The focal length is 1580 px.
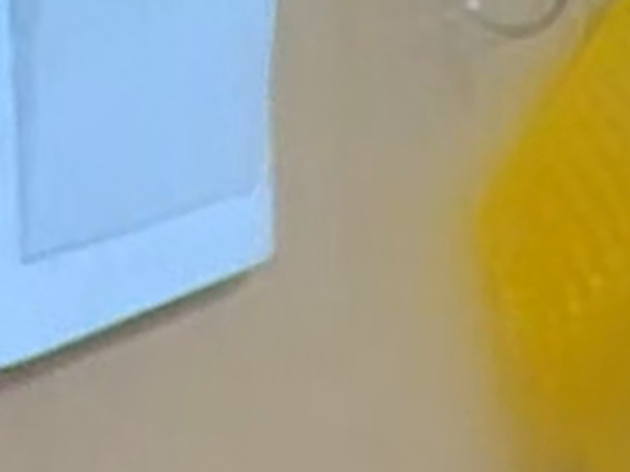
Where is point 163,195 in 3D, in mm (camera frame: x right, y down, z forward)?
(-24, -6, 250)

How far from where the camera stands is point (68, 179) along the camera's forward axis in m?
0.224

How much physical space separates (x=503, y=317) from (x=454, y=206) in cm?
3.2

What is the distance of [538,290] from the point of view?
0.404 m

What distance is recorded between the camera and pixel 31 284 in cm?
22.0

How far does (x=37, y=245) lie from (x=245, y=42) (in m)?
0.063

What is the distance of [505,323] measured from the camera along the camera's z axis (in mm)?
402

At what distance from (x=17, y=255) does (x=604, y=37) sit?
0.250 metres

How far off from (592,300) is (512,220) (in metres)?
0.035

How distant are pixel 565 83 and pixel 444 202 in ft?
0.167

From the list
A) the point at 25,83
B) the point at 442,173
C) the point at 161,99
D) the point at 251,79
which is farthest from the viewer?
the point at 442,173

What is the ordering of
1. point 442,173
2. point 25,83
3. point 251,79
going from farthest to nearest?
1. point 442,173
2. point 251,79
3. point 25,83

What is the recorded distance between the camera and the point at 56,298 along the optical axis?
22.8 cm

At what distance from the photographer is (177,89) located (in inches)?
9.73

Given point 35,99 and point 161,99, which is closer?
point 35,99

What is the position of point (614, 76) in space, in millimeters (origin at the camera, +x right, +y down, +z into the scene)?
(80, -42, 426)

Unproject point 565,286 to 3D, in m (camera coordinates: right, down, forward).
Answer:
(0.064, 0.013, 0.409)

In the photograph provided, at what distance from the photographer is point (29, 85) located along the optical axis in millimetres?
212

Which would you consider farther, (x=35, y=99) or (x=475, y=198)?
(x=475, y=198)

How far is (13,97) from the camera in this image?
211 mm

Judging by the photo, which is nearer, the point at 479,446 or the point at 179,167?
the point at 179,167

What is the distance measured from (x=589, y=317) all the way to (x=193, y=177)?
184 millimetres

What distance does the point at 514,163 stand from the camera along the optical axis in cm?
39.9
